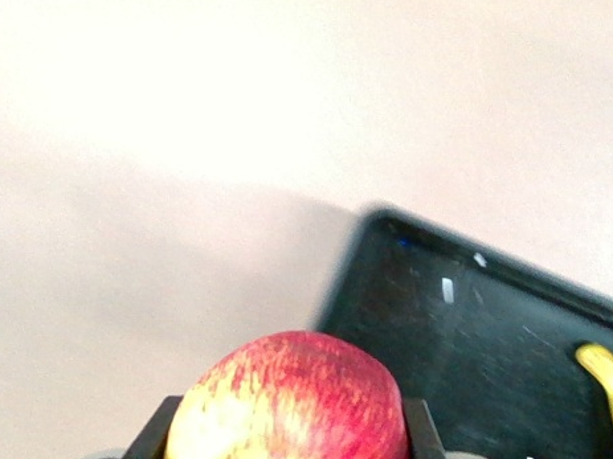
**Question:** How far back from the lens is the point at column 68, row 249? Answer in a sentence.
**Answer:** It's roughly 0.399m from the lens.

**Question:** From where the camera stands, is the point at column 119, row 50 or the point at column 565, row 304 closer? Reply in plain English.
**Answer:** The point at column 565, row 304, by the look of it.

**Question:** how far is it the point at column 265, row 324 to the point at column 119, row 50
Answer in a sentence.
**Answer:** They're about 0.228m apart.

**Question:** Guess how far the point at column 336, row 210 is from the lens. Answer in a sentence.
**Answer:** I'd say 0.354m.

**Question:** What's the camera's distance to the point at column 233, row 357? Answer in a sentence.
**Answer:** It's 0.134m away.

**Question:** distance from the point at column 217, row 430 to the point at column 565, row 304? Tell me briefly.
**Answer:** Straight line: 0.275m.

